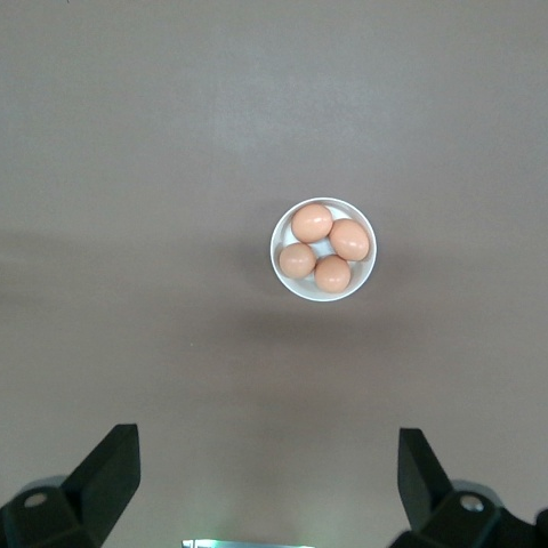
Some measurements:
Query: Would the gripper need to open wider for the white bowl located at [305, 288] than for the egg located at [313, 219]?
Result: Yes
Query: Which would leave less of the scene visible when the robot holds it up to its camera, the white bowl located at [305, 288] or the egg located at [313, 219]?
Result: The white bowl
